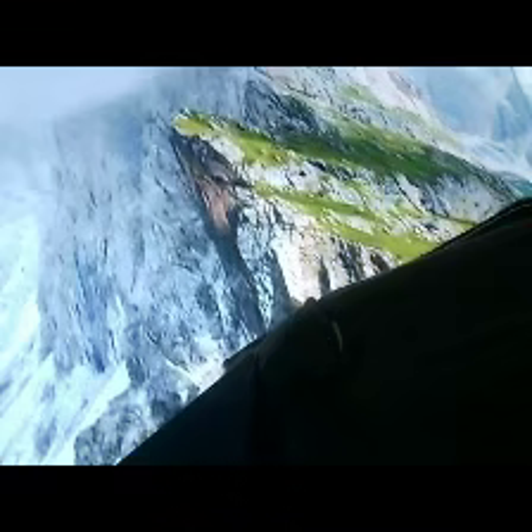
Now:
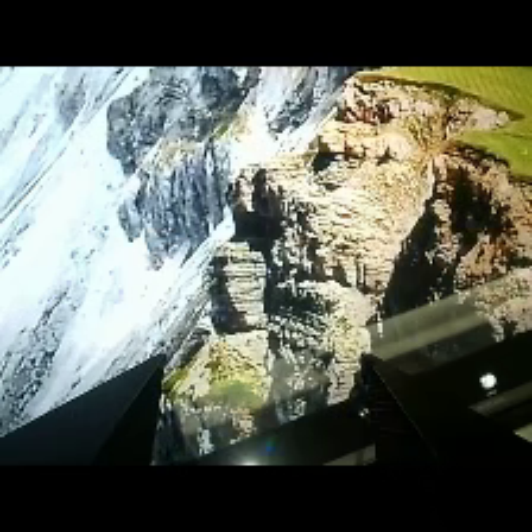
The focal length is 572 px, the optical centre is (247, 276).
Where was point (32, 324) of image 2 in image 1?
out of view
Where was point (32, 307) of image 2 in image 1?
out of view
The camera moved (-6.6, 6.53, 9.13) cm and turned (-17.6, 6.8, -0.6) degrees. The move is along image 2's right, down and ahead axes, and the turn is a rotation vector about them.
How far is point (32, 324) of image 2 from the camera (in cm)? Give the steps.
In image 1: out of view, so can't triangulate
Depth by eye ≈ 31.7 cm
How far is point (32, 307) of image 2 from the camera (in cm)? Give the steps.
In image 1: out of view, so can't triangulate
Depth by eye ≈ 31.7 cm
